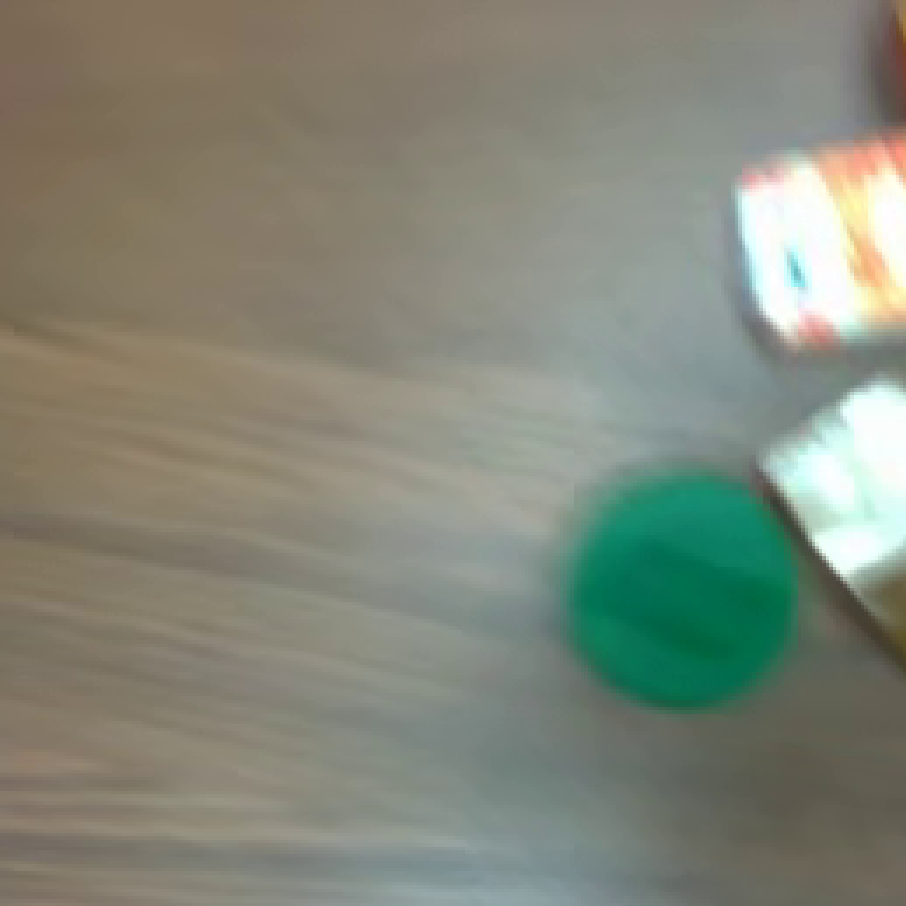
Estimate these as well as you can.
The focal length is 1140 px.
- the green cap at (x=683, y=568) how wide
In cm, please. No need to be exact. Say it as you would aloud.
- Six centimetres.
